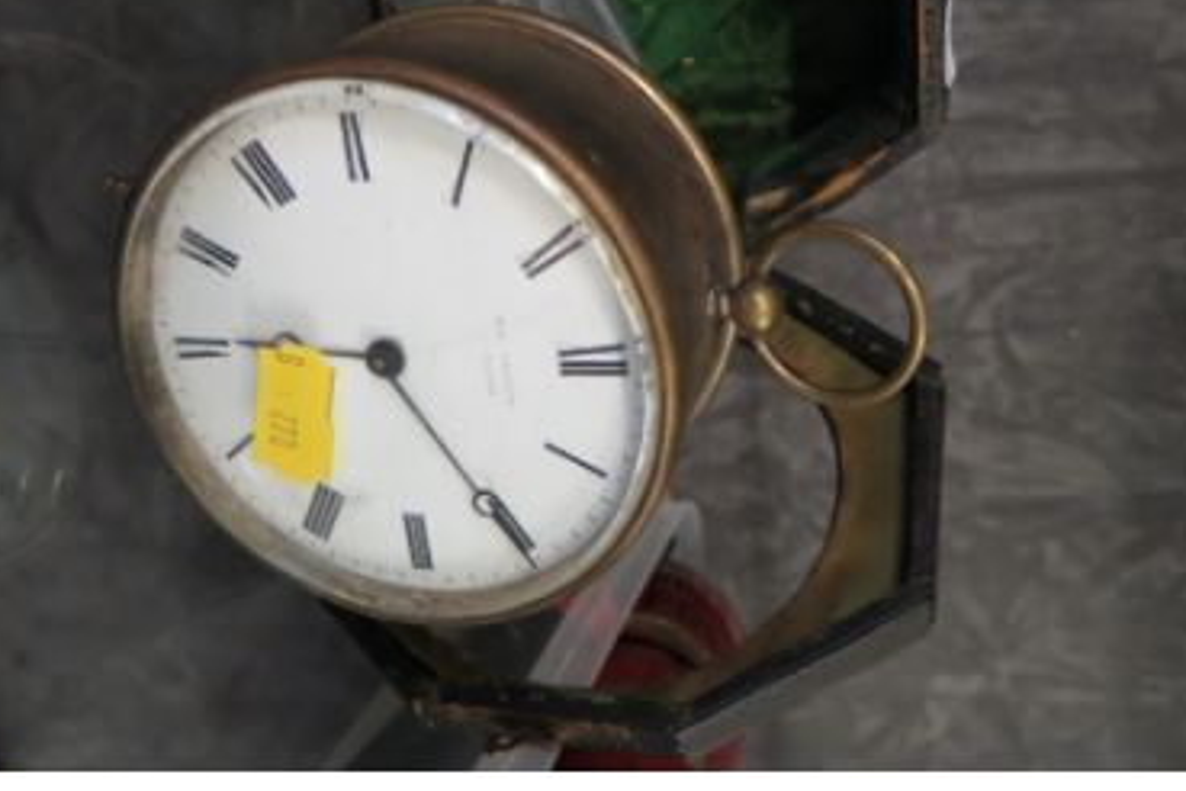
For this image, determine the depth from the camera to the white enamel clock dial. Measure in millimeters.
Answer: 235 mm
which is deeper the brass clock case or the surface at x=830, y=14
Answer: the surface at x=830, y=14
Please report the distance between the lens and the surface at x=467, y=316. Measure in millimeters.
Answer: 233 mm
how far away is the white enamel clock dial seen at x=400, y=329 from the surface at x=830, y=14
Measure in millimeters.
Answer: 106 mm
